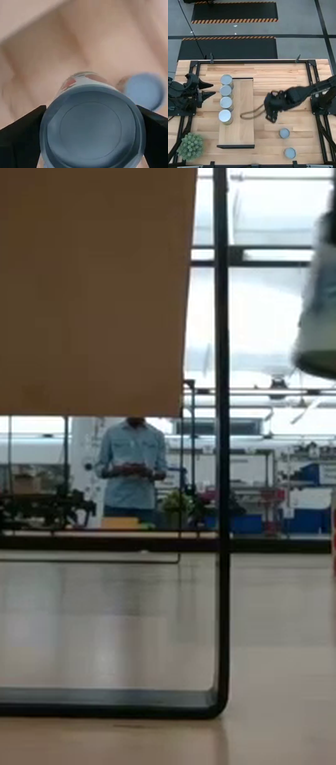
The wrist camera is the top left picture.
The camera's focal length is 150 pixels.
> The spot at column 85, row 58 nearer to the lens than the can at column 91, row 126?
No
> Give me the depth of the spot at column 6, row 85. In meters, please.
0.290 meters
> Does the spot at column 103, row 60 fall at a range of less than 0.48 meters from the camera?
Yes
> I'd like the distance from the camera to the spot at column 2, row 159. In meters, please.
0.051 meters
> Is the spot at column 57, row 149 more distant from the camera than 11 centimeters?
No
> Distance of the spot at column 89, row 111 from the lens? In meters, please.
0.082 meters
